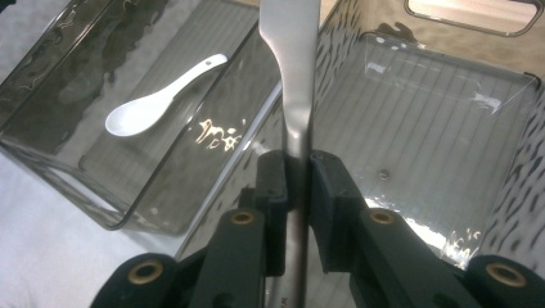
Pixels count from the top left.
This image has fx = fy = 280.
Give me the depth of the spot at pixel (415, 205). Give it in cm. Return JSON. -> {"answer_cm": 20.5}
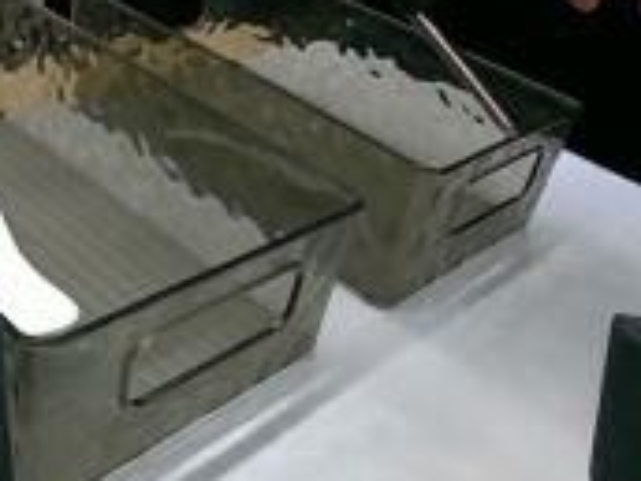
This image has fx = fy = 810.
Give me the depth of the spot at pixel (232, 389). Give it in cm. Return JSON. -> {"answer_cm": 30.8}
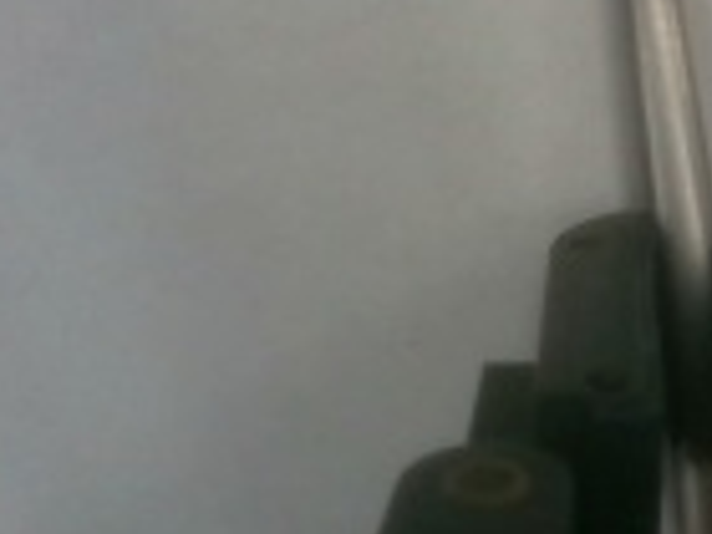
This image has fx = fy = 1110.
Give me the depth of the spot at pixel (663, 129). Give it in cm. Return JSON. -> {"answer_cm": 10.3}
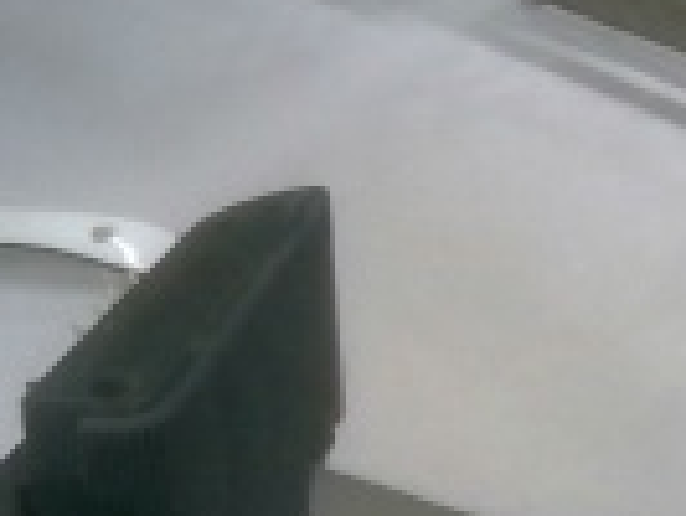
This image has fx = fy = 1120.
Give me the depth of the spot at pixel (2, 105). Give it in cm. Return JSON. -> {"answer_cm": 40.0}
